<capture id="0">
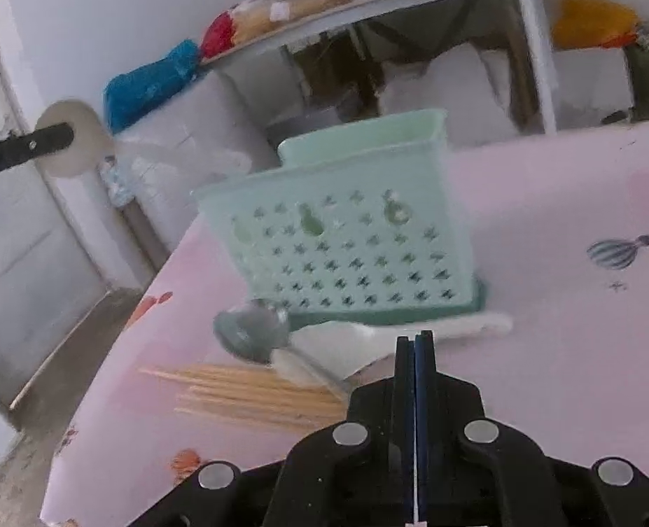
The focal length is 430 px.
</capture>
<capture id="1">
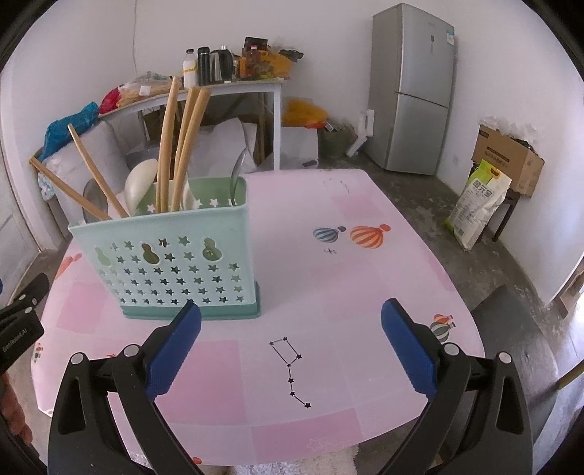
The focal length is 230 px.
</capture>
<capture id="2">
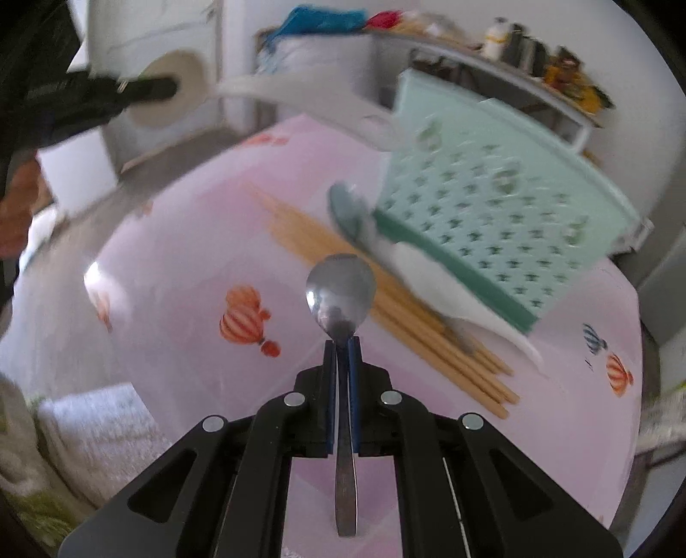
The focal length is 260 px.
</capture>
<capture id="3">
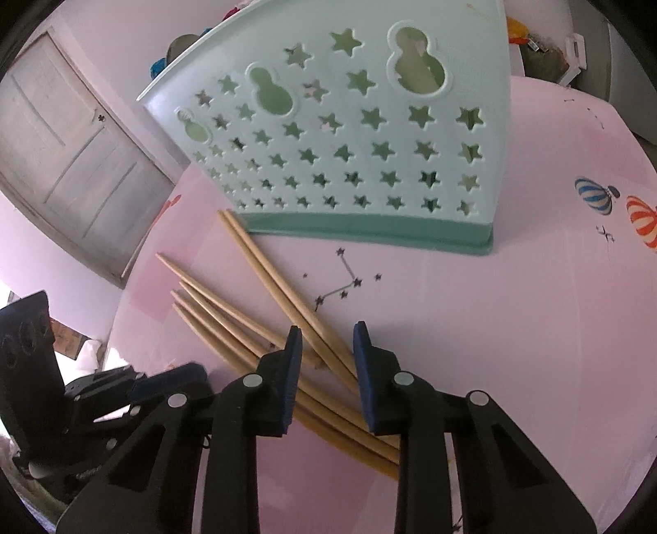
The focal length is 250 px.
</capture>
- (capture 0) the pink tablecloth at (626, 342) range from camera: 21.8 cm
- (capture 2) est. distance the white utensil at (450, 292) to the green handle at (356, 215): 10.6 cm
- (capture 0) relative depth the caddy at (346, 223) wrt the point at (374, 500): 21.0 cm
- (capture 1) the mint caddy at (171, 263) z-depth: 18.0 cm
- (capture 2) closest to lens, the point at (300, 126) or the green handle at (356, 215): the green handle at (356, 215)
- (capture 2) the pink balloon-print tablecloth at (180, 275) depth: 18.6 cm
